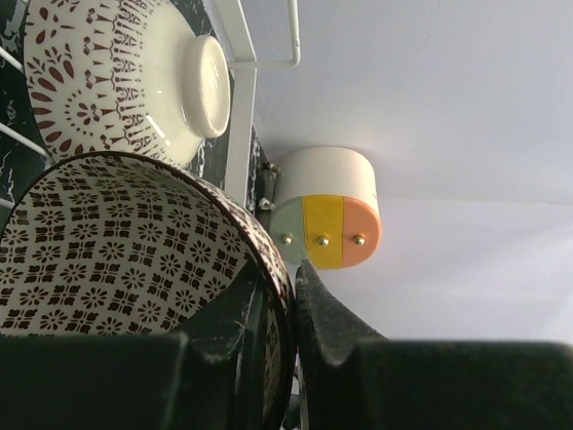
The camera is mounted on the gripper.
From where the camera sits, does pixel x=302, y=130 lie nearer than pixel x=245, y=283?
No
